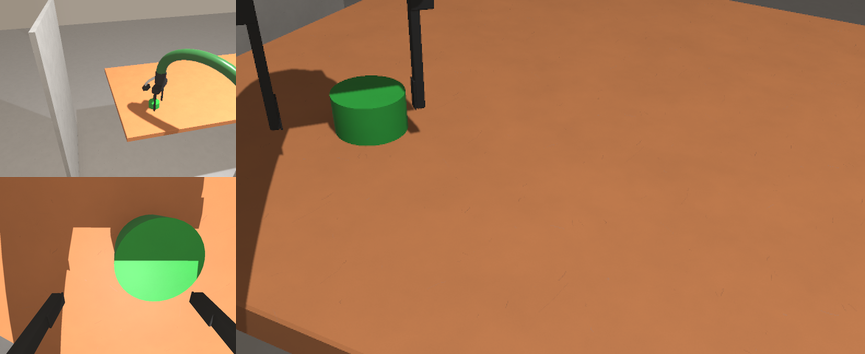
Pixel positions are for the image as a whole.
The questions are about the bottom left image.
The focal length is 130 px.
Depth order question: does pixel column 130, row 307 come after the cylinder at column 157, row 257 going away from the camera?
Yep.
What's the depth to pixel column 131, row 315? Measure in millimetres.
Around 159mm.
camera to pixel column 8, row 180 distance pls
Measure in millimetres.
Around 104mm.
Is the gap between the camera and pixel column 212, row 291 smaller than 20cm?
Yep.
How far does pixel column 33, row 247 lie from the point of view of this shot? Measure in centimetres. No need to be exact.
Around 13cm.
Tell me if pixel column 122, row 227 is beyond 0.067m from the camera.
Yep.
